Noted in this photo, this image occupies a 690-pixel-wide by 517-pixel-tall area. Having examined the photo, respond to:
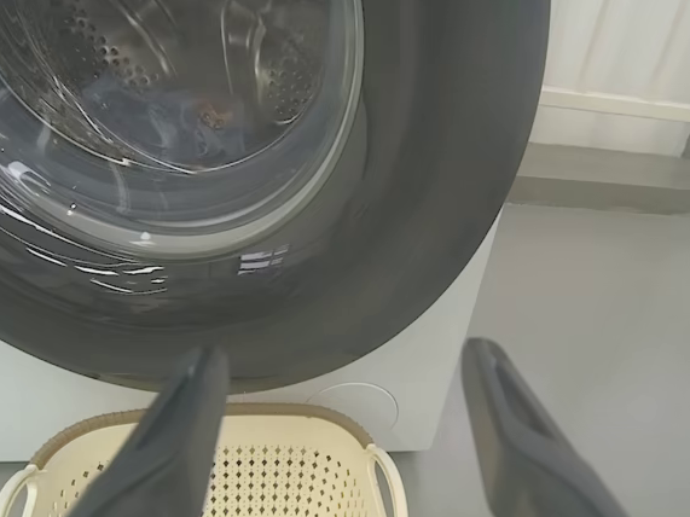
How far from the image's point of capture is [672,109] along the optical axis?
1.39 meters

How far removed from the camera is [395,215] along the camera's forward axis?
0.35 metres

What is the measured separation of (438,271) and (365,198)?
2.49 inches

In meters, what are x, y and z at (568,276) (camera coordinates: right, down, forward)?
(0.424, 0.035, 1.098)

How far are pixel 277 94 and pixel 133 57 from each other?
11.4 centimetres

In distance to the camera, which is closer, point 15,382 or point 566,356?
point 15,382

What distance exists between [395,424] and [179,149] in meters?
0.36

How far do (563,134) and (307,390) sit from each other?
124.2cm

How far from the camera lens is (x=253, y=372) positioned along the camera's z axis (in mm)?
418

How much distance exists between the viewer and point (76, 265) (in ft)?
1.43

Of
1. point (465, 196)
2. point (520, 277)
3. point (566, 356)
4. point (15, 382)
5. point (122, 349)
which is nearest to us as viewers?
point (465, 196)

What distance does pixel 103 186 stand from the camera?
47.0 cm

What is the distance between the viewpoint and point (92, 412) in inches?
21.95

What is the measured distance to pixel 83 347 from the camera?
0.42 m

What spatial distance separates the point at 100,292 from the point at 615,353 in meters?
0.77

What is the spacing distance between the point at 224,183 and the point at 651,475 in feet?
1.98

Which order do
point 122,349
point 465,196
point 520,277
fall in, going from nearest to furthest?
point 465,196
point 122,349
point 520,277

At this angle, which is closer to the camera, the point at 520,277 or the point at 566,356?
the point at 566,356

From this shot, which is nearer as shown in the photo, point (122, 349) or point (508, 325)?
point (122, 349)

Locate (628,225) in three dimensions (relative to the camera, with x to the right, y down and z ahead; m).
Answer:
(0.659, -0.074, 1.335)

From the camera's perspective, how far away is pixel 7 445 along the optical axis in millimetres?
567

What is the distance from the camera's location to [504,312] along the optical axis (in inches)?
37.98

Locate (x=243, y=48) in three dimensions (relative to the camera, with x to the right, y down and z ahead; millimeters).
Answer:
(-74, -154, 434)
